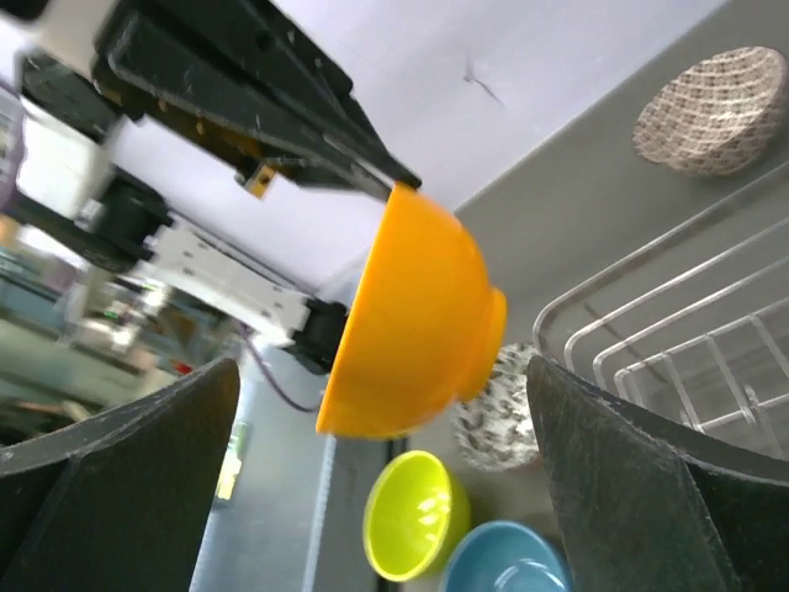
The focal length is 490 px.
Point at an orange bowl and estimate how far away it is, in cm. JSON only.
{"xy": [423, 336], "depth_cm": 16.1}
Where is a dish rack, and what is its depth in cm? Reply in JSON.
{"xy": [678, 327], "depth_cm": 38.6}
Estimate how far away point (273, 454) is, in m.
0.825
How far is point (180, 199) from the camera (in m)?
0.890
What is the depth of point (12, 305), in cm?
431.8
